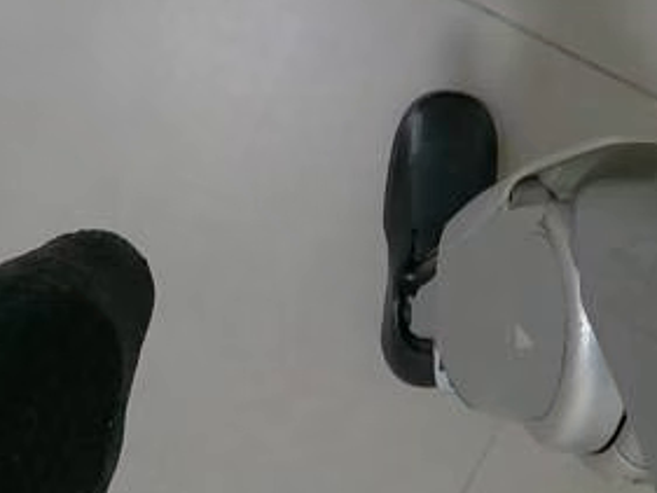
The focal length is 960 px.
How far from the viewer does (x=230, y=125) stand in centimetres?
61.4

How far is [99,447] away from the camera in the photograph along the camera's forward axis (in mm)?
87

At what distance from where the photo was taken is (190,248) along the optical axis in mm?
643

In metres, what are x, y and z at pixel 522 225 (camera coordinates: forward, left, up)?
(0.289, -0.059, 0.007)

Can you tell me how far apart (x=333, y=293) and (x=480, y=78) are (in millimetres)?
172

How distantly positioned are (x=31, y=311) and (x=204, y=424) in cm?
61.5

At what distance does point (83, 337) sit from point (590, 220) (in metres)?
0.183

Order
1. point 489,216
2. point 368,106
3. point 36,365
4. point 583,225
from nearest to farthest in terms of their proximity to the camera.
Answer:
point 36,365 → point 583,225 → point 489,216 → point 368,106

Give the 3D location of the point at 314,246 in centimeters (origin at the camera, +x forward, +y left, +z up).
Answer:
(63.3, 0.9, 0.1)

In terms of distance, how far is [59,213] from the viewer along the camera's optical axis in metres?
0.641

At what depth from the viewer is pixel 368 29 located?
591mm

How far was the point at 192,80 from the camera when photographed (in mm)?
608

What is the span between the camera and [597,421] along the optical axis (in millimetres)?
266

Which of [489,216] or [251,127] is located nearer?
[489,216]

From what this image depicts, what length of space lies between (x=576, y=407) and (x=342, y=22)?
378mm

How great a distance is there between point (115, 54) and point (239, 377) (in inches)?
9.13

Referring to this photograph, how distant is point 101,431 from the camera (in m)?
0.087

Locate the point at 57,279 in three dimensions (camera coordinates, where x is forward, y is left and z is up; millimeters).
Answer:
(86, 24, -3)

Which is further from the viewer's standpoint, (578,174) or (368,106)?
(368,106)

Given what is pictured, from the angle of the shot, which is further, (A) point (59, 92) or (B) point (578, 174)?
(A) point (59, 92)

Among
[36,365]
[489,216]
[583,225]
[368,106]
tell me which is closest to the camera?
[36,365]

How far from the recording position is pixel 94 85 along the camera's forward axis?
61.4 cm
